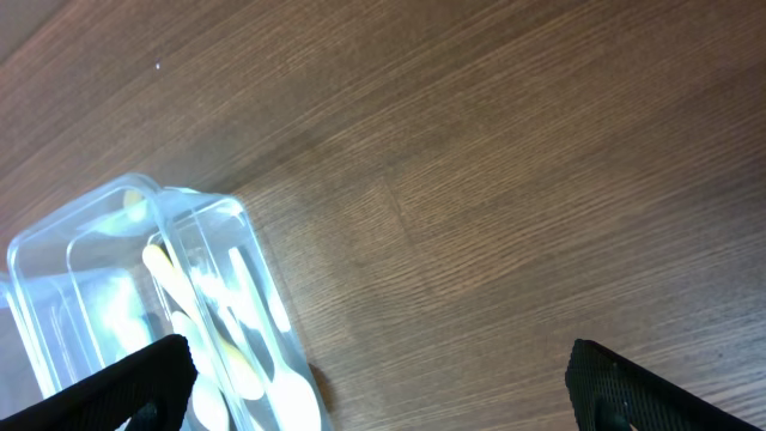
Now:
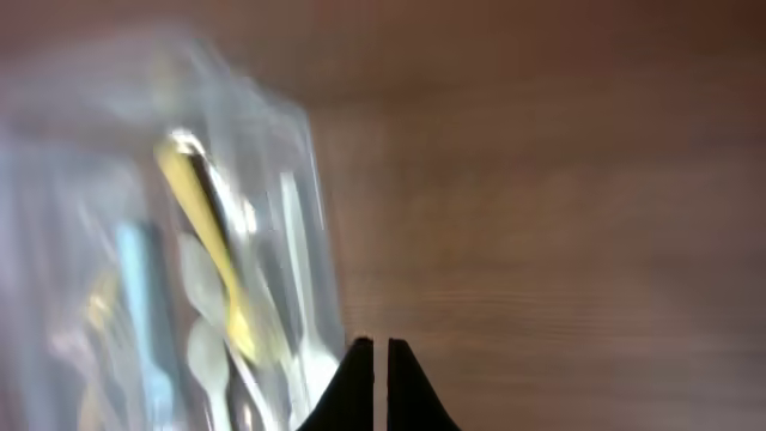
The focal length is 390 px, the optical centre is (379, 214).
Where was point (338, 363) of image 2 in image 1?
[303, 374]
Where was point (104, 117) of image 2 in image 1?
[100, 245]
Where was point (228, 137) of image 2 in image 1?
[184, 231]
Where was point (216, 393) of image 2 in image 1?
out of view
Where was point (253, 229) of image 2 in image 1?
[219, 295]
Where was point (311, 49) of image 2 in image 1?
[222, 154]
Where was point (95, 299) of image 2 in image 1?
hidden
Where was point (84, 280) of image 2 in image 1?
hidden
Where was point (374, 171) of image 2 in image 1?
[284, 223]
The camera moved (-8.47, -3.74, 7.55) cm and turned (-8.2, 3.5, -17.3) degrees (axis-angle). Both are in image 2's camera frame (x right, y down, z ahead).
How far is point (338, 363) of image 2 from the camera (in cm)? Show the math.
Match in image 1: (303, 374)
Lens distortion: small
Without the rotation = (303, 374) rotated by (8.2, -3.5, 17.3) degrees = (247, 283)
Disparity in x = 247 - 338 = -91 px
Pixels from centre = 247 - 379 = -132 px
Depth = (focal length · move right - pixels from centre · move ahead) / disparity = (390 · (-8.47) - (-132) · 7.55) / (-91) = (-3303.3 - (-996.6)) / (-91) = -2306.7 / (-91) = 25.3 cm
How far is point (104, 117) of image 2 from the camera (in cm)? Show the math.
Match in image 1: (100, 245)
Lens distortion: small
Without the rotation = (100, 245) rotated by (8.2, -3.5, 17.3) degrees = (70, 97)
Disparity in x = 70 - 104 = -34 px
Pixels from centre = 70 - 379 = -309 px
Depth = (focal length · move right - pixels from centre · move ahead) / disparity = (390 · (-8.47) - (-309) · 7.55) / (-34) = (-3303.3 - (-2332.95)) / (-34) = -970.35 / (-34) = 28.5 cm
